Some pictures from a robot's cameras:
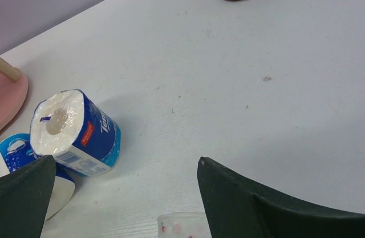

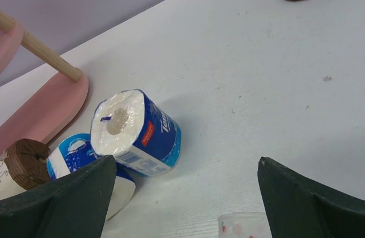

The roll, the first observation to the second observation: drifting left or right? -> right
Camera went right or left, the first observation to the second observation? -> left
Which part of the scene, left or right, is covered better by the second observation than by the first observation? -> left
